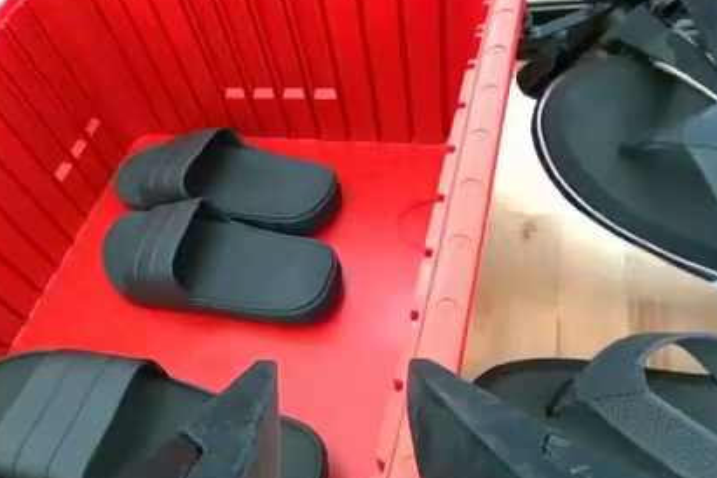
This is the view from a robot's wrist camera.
A scanner reads this picture one horizontal line at a time, beginning with the top line. Which of the black rubber thong flip-flop at column 663, row 159 or the strap at column 44, row 447 does it reach first?
(A) the strap
(B) the black rubber thong flip-flop
Answer: (B) the black rubber thong flip-flop
After releasing the black rubber thong flip-flop at column 663, row 159, which way in the camera image should the wrist move to get to the strap at column 44, row 447, right or left?
(A) left
(B) right
Answer: (A) left
After trading the spots of the black rubber thong flip-flop at column 663, row 159 and the strap at column 44, row 447, which way would the strap at column 44, row 447 have moved in the picture, left or right?
(A) right
(B) left
Answer: (A) right
